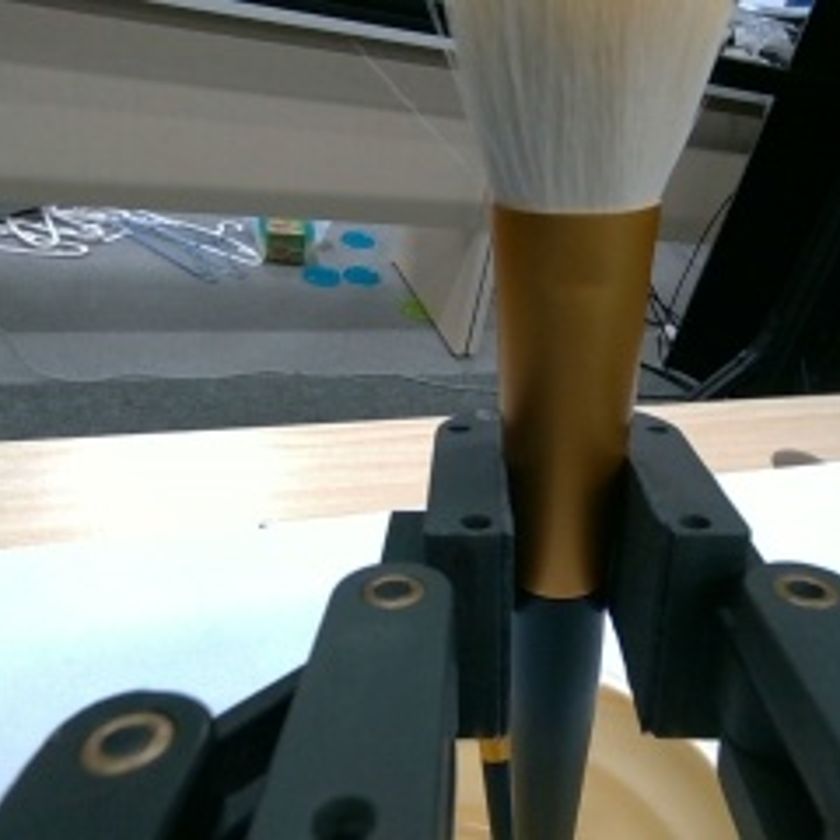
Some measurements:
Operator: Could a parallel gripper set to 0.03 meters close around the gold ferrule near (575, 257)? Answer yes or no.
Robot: Yes.
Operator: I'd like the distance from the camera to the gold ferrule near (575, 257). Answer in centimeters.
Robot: It's 7.7 centimeters away.
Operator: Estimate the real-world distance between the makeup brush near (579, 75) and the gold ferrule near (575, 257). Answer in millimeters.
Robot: The distance is about 17 millimeters.
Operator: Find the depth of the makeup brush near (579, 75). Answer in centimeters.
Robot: Approximately 6.7 centimeters.
